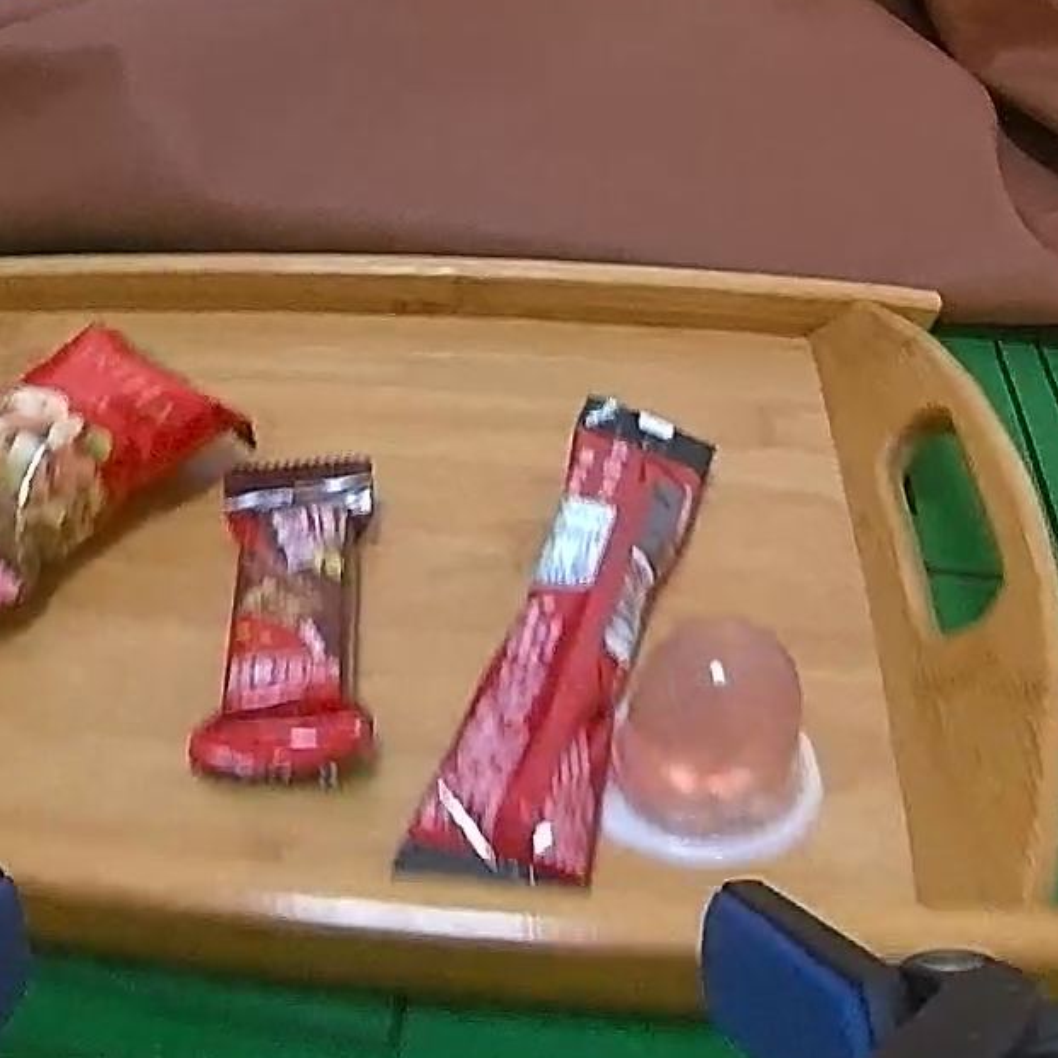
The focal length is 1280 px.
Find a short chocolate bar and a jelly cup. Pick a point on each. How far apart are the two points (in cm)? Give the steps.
Short chocolate bar: pixel (290, 622), depth ≈ 27.0 cm
Jelly cup: pixel (713, 750), depth ≈ 23.1 cm
Gap in the image plane ≈ 8.4 cm
Depth gap = 27.0 - 23.1 = 3.9 cm
Distance = √(gap in the image plane² + depth gap²) = √(8.4² + 3.9²) = 9.3 cm
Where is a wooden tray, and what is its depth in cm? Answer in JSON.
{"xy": [994, 452], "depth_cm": 27.9}
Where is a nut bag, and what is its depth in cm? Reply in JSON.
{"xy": [57, 452], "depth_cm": 30.1}
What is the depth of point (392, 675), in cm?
28.0
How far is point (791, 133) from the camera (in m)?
0.433
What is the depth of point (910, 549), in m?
0.293
